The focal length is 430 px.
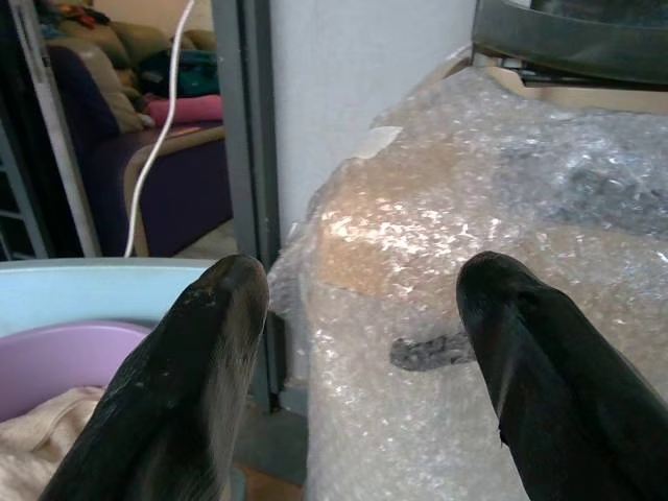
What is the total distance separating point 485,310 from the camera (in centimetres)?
8.8

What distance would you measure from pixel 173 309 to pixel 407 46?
2.159ft

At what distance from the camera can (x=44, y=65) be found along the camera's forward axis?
105.6 cm

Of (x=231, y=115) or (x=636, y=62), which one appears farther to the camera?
(x=231, y=115)

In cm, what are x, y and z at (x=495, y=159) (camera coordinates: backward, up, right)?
(-17.7, 3.9, 6.7)

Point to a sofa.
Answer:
(126,137)

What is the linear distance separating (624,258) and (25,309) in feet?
1.89

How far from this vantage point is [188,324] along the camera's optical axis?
0.07 m

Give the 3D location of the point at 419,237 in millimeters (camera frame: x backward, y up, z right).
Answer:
(-176, 6, 34)

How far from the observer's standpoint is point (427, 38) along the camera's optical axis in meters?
0.62

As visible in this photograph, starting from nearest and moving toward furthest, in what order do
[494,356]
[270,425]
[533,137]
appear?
[494,356]
[533,137]
[270,425]

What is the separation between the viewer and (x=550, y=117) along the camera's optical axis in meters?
0.19

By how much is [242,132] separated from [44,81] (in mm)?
704

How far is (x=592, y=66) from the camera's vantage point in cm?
42.8

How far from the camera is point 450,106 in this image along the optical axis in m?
0.21

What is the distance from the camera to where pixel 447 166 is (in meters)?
0.18

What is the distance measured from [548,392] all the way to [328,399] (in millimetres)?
172

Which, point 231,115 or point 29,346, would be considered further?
point 231,115
